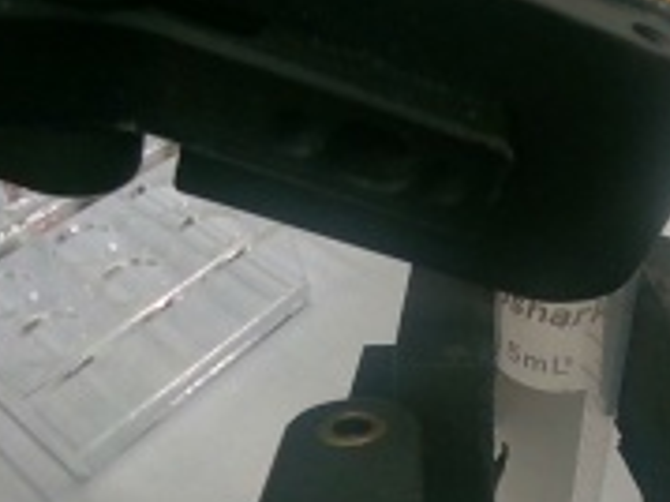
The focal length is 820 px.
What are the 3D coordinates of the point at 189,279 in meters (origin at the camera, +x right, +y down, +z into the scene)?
(-0.042, 0.009, 0.255)

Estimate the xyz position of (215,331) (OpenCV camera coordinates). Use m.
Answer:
(-0.033, 0.024, 0.246)

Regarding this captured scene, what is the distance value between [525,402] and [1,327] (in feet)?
0.692

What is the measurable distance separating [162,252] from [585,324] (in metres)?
0.198

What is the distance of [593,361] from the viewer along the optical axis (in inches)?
3.31

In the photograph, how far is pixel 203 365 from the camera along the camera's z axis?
0.239 meters

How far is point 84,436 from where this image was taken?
0.229 m

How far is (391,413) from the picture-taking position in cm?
7.5

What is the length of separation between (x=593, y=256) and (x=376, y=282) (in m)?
0.172

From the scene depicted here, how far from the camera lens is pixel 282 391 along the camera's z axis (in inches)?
8.99

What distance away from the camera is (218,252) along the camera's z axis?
0.261 metres

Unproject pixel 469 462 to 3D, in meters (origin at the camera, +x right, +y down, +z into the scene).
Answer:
(0.013, 0.020, 0.076)

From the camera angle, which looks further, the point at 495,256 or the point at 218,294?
the point at 218,294

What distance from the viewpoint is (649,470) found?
80 mm

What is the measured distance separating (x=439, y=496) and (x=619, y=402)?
27 mm

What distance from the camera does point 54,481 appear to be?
0.727ft

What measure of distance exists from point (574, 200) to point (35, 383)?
202 mm

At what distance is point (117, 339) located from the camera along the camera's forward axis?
250mm

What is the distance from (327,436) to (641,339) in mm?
35
